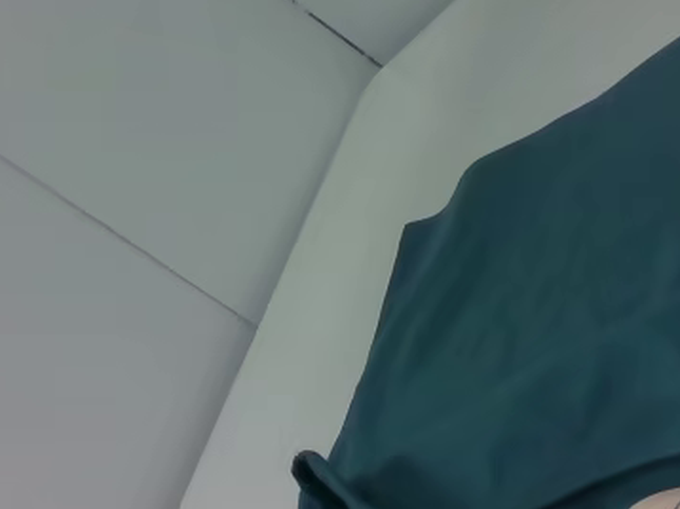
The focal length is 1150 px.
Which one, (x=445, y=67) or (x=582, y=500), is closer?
(x=582, y=500)

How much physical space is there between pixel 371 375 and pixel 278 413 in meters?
0.16

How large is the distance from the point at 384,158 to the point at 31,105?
0.35m

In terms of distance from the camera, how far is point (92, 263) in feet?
3.50

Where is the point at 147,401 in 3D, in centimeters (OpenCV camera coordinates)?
(-17.5, 13.4, 104.4)

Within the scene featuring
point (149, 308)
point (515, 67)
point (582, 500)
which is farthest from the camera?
point (149, 308)

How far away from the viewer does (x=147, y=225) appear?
1110mm

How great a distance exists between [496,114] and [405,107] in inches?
9.91

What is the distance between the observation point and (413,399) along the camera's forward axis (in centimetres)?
70.6

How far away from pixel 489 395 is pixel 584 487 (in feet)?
0.45

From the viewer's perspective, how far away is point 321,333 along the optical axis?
937mm

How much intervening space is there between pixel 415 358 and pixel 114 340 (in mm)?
400

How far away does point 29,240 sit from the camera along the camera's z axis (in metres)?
1.04

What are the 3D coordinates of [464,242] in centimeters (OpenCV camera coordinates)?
(8.3, -0.9, 77.7)

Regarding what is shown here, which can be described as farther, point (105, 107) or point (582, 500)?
point (105, 107)

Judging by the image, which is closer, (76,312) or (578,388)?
(578,388)

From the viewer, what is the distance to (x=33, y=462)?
0.97 metres

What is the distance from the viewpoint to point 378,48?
1.31 meters

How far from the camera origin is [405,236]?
0.87 m

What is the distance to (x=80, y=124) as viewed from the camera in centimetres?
111.2

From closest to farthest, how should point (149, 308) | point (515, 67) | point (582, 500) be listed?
1. point (582, 500)
2. point (515, 67)
3. point (149, 308)

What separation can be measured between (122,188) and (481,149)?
39.7 centimetres

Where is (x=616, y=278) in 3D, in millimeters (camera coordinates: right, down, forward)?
(136, 11, 584)
